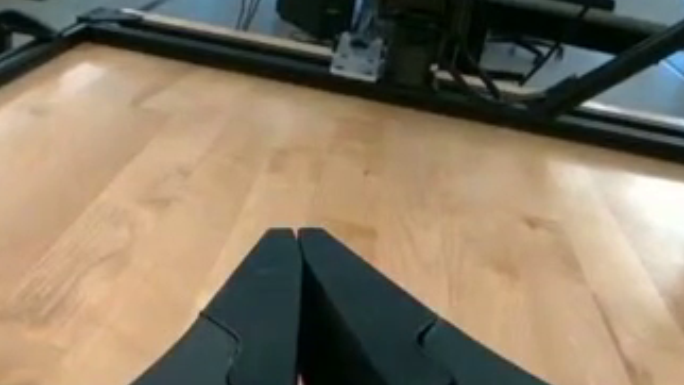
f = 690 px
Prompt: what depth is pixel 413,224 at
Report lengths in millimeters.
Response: roughly 515 millimeters

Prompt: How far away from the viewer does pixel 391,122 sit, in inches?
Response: roughly 27.8 inches

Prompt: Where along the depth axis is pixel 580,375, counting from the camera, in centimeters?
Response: roughly 39.7 centimeters

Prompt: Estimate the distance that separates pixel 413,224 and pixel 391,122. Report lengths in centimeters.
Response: roughly 21.2 centimeters

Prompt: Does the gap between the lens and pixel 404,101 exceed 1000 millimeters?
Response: nope

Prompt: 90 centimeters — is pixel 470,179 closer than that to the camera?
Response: yep

